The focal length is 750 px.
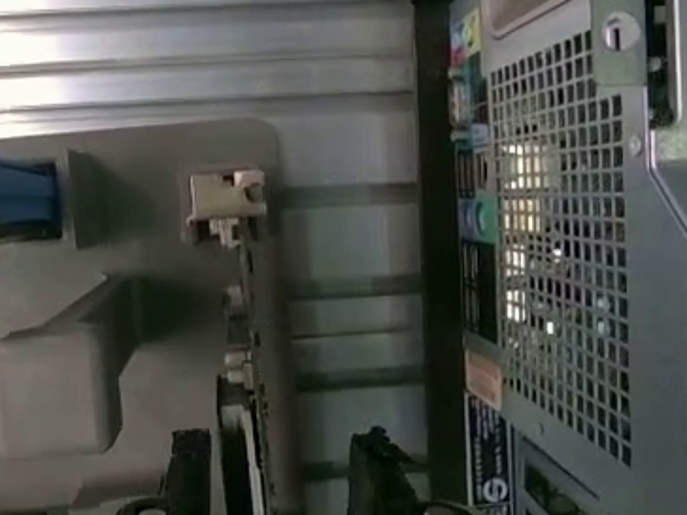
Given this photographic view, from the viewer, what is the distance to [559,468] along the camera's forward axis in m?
0.26

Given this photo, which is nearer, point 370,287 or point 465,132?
point 465,132

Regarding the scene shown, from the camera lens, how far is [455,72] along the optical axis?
0.969ft

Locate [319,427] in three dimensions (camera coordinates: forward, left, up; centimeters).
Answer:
(32.9, 1.1, -7.4)

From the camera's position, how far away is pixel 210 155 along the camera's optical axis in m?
0.31

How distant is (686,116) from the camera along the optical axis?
17.7 cm

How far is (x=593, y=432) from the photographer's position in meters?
0.21

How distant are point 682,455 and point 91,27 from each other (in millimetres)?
260

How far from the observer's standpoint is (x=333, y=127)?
1.045ft

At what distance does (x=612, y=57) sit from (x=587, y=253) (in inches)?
2.21

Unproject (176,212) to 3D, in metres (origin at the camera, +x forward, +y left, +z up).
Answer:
(0.306, 0.070, 0.019)

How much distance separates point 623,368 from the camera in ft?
0.64

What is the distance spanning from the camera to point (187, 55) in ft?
1.00

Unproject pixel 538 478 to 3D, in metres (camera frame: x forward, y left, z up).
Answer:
(0.320, -0.079, -0.090)

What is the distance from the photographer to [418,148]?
306mm

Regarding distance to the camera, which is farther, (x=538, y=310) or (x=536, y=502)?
(x=536, y=502)

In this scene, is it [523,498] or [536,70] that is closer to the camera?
[536,70]

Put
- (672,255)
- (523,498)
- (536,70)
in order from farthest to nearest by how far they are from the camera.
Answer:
(523,498) > (536,70) > (672,255)

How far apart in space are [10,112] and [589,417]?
0.25 meters

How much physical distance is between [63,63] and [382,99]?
137mm

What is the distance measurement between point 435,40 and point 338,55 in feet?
0.13

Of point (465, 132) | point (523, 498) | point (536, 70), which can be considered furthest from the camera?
point (523, 498)

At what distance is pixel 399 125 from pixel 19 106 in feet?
0.53
